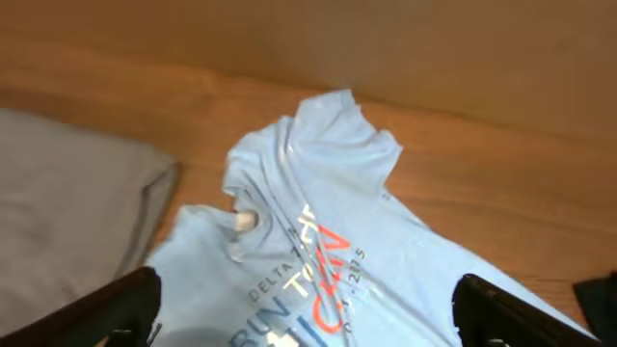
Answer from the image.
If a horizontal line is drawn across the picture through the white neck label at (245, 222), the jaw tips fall below it.
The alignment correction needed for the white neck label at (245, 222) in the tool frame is 9.3cm to the left and 18.7cm down.
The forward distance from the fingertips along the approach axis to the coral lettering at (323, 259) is 28.2cm.
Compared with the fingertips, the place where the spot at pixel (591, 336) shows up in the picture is lower.
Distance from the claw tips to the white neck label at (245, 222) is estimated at 36.9cm.
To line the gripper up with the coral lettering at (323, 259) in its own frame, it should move 1.9cm to the right and 23.8cm down.
